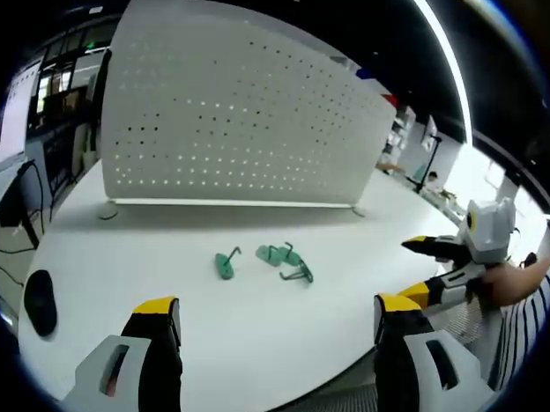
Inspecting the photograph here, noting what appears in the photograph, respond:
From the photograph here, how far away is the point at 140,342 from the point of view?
112 mm

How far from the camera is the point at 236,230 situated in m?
0.343

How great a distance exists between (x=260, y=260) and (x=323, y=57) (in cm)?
41.7

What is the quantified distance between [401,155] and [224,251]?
5381mm

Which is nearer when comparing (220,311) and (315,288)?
(220,311)

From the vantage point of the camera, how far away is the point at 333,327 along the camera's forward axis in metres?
0.214

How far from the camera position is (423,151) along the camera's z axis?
364.2cm

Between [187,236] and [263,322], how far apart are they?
0.186 metres

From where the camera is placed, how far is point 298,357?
0.167m

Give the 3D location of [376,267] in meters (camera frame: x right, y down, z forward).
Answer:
(0.227, 0.135, 0.357)

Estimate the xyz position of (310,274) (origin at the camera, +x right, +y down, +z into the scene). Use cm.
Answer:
(5.7, 10.8, 28.1)

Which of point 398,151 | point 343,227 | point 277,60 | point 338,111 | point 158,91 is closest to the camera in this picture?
point 158,91

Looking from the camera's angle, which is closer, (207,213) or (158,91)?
(158,91)

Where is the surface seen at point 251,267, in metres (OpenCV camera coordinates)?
(-0.036, 0.094, 0.278)

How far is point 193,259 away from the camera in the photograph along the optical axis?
25.4 cm

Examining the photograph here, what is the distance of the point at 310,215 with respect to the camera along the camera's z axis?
1.556ft

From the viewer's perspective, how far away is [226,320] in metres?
0.190

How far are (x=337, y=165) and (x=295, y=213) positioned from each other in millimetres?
171

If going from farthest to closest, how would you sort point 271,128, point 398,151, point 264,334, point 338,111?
1. point 398,151
2. point 338,111
3. point 271,128
4. point 264,334

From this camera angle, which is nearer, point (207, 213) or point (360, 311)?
point (360, 311)

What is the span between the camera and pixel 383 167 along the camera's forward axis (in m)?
1.906

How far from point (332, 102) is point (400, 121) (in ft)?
14.398

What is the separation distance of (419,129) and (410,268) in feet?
17.810
